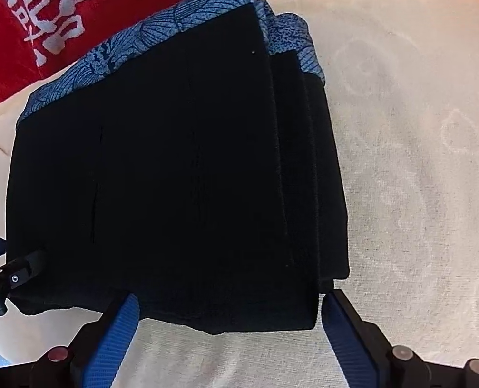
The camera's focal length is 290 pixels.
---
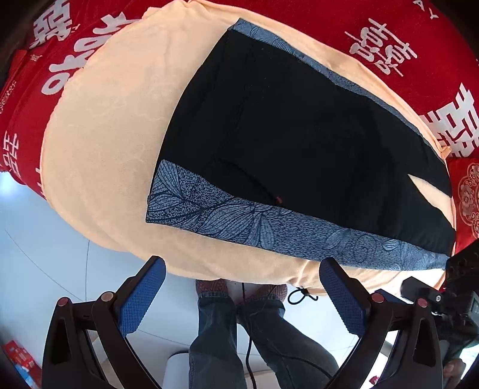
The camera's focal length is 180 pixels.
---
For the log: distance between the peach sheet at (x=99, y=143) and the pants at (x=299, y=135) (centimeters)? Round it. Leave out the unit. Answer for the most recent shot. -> 26
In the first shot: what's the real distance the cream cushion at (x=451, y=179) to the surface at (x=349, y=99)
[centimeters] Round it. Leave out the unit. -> 8
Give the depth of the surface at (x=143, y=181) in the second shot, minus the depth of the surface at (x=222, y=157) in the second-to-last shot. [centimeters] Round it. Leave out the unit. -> 7
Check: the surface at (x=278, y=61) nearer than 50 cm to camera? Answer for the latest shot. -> yes
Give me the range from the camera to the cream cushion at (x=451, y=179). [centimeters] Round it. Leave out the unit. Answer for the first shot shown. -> 13
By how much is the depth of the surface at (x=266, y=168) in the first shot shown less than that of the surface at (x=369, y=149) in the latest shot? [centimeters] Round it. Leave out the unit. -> 11
